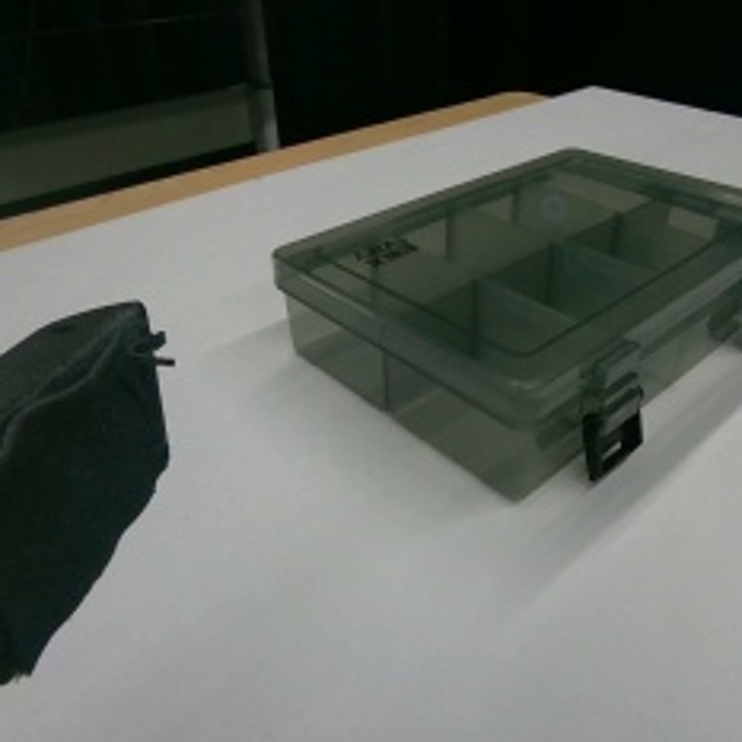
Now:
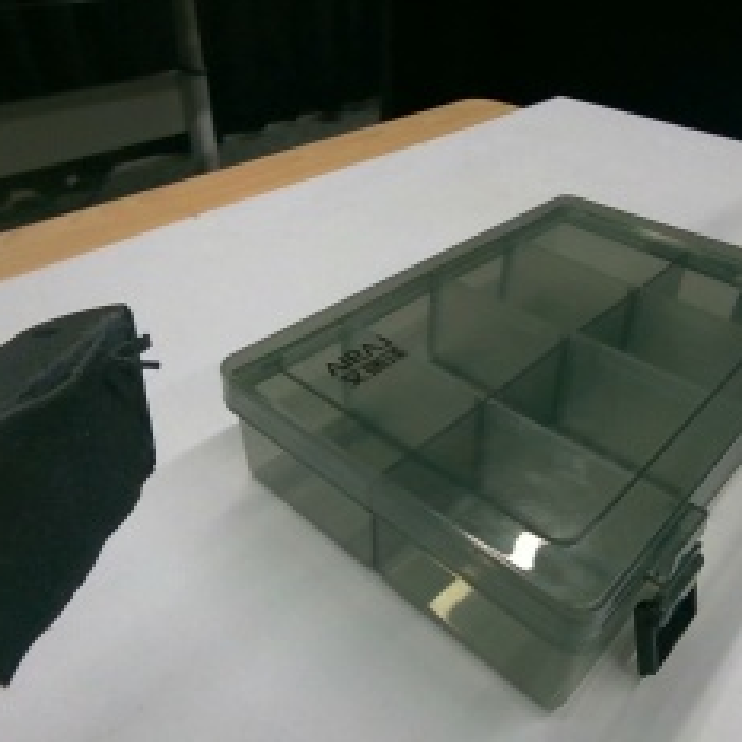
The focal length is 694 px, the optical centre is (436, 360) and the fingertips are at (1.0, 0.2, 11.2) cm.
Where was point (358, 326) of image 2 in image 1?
[386, 234]
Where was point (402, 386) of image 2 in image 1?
[415, 269]
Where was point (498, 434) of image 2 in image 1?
[489, 301]
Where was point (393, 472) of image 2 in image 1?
[403, 317]
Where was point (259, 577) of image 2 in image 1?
[294, 419]
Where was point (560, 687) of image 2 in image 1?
[521, 476]
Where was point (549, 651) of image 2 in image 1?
[506, 434]
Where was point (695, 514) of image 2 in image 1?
[629, 346]
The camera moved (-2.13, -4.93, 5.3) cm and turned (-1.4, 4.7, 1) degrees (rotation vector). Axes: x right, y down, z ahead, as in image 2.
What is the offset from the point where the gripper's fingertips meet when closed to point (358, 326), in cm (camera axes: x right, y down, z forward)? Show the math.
Match in image 1: (386, 234)
Lens distortion: small
Without the rotation = (386, 234) rotated by (1.4, -4.7, -1) degrees = (326, 217)
Parallax in y = 217 - 326 = -109 px
Pixels from centre = 217 - 360 = -143 px
Depth = (focal length * move down - pixels from centre * move ahead) / parallax = (694 * (-4.93) - (-143) * 5.3) / (-109) = (-3421.42 - (-757.9)) / (-109) = -2663.52 / (-109) = 24.4 cm
Right of the camera = (x - centre x) * depth / focal length = (358 - 436) * 24.4 / 694 = -2.7 cm
Down from the camera = (y - centre y) * depth / focal length = (326 - 360) * 24.4 / 694 = -1.2 cm
Offset = (right, down, depth) - fingertips = (-2.7, -1.2, 24.4) - (1.0, 0.2, 11.2) = (-3.7, -1.4, 13.2) cm
Between the fingers? no
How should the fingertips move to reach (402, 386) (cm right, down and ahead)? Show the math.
Match in image 1: (415, 269)
Lens distortion: small
Without the rotation = (415, 269) rotated by (1.4, -4.7, -1) degrees = (356, 252)
Parallax in y = 252 - 386 = -134 px
Pixels from centre = 252 - 360 = -108 px
Depth = (focal length * move down - pixels from centre * move ahead) / parallax = (694 * (-4.93) - (-108) * 5.3) / (-134) = (-3421.42 - (-572.4)) / (-134) = -2849.02 / (-134) = 21.3 cm
Right of the camera = (x - centre x) * depth / focal length = (402 - 436) * 21.3 / 694 = -1.0 cm
Down from the camera = (y - centre y) * depth / focal length = (386 - 360) * 21.3 / 694 = 0.8 cm
Offset = (right, down, depth) - fingertips = (-1.0, 0.8, 21.3) - (1.0, 0.2, 11.2) = (-2.0, 0.6, 10.1) cm
Between the fingers? no
